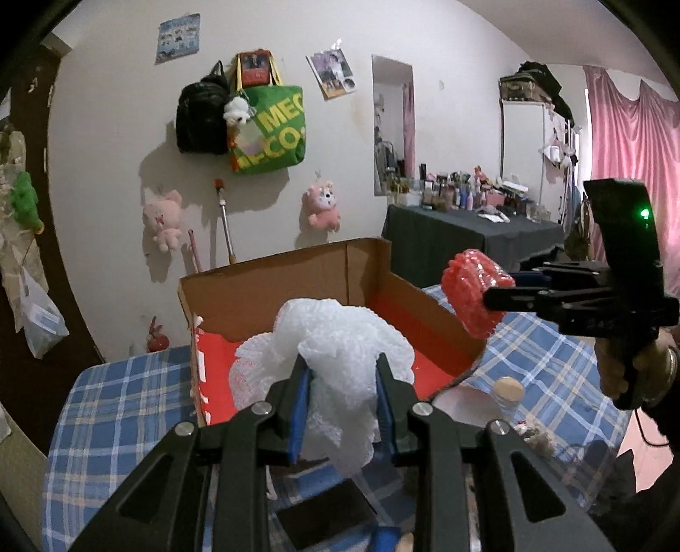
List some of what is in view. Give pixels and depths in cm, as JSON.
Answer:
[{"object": "open cardboard box", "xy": [272, 293], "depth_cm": 41.8}, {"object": "cork-lidded jar", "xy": [508, 393], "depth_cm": 21.5}]

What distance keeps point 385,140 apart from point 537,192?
1.304 meters

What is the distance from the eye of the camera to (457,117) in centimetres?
135.6

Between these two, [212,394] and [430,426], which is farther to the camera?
[212,394]

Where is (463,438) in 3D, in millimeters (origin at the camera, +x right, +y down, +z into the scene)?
(38, 44, 65)

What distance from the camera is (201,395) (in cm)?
26.6

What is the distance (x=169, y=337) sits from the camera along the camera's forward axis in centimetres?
118.4

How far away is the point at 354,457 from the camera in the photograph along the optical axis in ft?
0.321

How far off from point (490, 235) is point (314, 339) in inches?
41.70

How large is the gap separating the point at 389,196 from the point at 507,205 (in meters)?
0.854

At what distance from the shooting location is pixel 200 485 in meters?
0.051

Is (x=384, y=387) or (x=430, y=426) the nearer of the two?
(x=430, y=426)

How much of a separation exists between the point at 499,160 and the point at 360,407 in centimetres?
240.3

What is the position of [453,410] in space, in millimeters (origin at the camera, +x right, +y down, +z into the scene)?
(80, 82, 160)

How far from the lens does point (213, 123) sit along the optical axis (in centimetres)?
73.5

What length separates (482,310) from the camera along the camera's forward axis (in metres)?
0.178

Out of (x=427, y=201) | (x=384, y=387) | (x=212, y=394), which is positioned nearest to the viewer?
(x=384, y=387)

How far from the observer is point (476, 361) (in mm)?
306
